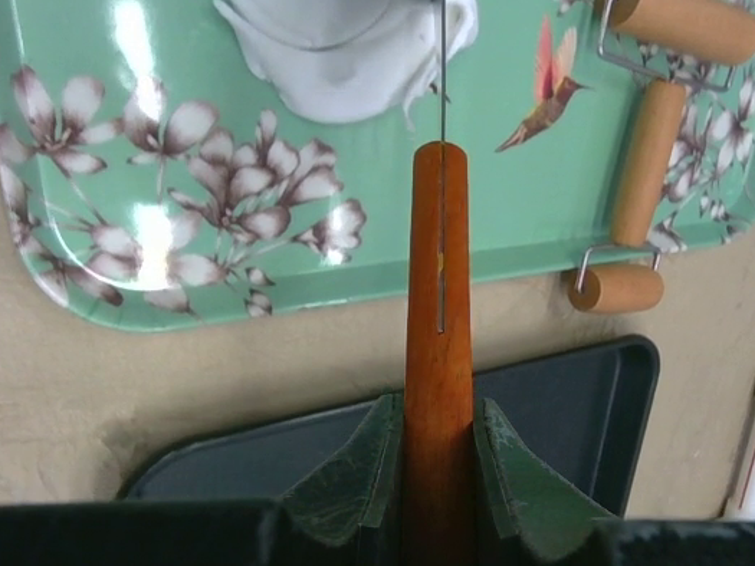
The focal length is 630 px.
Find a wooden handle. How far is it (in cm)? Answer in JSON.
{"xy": [436, 496], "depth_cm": 11.2}
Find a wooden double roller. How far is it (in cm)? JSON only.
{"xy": [669, 15], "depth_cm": 31.1}
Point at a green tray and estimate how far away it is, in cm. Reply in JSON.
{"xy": [101, 32], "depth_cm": 21.1}
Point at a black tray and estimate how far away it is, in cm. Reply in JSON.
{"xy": [575, 395], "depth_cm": 43.2}
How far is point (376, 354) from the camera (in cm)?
32.8
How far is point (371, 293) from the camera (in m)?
0.297
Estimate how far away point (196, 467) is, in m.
0.289
